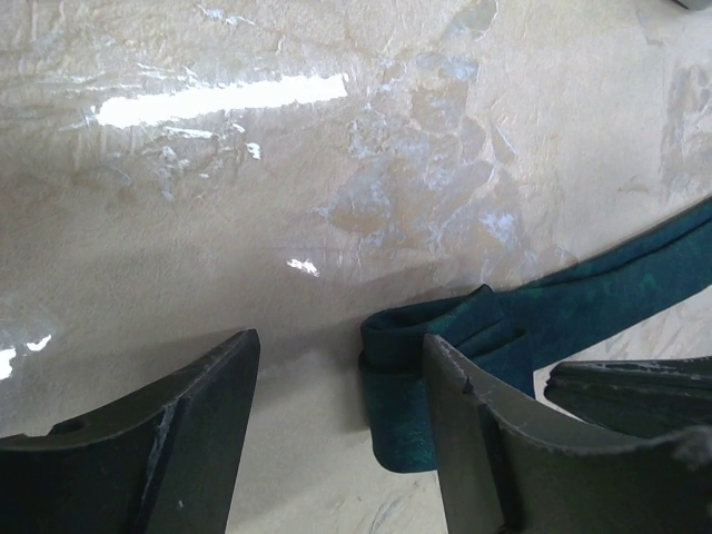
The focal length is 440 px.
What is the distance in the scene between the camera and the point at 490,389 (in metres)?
0.093

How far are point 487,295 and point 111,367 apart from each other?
13.8 cm

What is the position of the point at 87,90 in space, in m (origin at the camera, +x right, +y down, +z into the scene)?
(-0.074, -0.048, 0.115)

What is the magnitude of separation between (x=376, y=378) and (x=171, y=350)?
7.3cm

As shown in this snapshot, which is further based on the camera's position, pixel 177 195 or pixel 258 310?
pixel 258 310

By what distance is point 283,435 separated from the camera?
168 mm

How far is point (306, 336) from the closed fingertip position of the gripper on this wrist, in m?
0.021

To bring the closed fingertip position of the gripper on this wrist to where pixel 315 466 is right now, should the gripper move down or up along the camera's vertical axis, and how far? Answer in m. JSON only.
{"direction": "down", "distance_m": 0.057}

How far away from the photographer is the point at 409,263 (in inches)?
7.16

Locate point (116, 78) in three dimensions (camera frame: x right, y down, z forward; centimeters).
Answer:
(-6.8, -5.3, 11.8)

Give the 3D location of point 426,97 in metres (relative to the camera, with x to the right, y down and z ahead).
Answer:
(0.025, -0.068, 0.169)

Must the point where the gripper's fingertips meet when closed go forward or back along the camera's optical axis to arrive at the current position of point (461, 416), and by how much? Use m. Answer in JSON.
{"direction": "back", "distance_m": 0.052}

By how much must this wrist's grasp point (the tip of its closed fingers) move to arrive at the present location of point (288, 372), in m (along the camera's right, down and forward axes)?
(-0.020, 0.014, 0.015)

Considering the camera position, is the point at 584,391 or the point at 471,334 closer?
the point at 584,391

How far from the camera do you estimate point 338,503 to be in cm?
18.9

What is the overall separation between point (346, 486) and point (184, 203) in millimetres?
138

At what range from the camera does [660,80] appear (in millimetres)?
246

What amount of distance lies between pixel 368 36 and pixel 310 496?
0.596 feet

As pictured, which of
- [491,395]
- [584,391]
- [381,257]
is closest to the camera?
[491,395]

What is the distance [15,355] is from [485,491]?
0.416ft

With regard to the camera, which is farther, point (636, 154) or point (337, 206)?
point (636, 154)

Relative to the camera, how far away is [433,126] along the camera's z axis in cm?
17.4

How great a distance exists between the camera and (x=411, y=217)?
177mm

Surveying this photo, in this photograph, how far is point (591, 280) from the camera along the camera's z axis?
23.9 cm

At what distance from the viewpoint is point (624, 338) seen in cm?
28.6

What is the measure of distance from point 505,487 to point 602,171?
21.8 cm

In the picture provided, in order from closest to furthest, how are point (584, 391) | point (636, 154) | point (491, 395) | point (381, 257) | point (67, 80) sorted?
point (491, 395) < point (67, 80) < point (584, 391) < point (381, 257) < point (636, 154)
